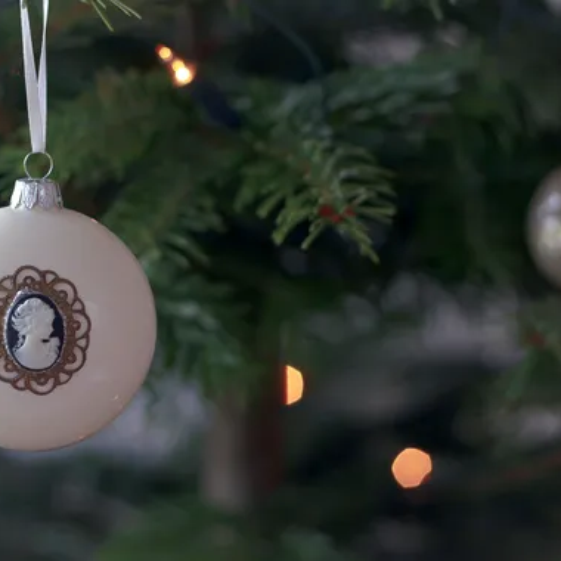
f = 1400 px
Q1. What's the spruce branch seen at (316, 188)'s width?
A1. 5.8 centimetres.

Q2. The ornament cap on silver ball seen at (37, 189) width?
A2. 1.5 centimetres.

Q3. What's the distance to the ornament cap on silver ball seen at (37, 189) from the camera position?
A3. 45.4 centimetres.

